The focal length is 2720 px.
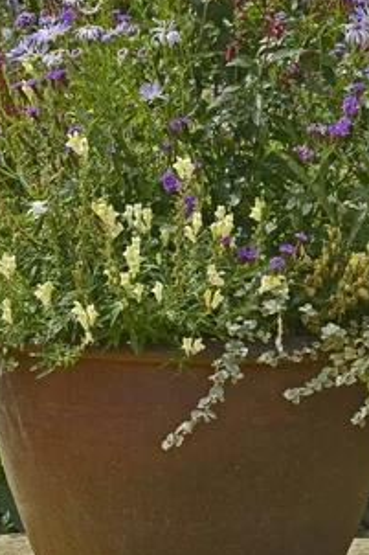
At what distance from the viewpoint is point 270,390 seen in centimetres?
545

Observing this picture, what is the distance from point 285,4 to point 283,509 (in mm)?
1193

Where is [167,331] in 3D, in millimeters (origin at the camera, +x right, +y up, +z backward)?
(-34, -110, -5548)

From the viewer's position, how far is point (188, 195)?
17.8 ft

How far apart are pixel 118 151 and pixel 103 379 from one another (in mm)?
636

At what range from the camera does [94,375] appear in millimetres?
5493

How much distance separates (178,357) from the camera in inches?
212

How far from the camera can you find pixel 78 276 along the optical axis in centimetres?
549

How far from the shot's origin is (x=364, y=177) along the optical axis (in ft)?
19.2

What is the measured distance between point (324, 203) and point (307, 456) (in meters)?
0.52

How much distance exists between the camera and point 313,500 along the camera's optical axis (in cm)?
565

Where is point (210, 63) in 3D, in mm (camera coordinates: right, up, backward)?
(57, 474, -6024)

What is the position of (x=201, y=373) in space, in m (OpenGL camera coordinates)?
(0.03, -0.19, -5.42)

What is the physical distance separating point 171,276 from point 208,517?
0.49 m

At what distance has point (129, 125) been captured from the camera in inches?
236

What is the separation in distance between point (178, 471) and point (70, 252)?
0.56m

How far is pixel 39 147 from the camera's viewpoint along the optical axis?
20.0 feet

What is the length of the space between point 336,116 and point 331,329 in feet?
2.22
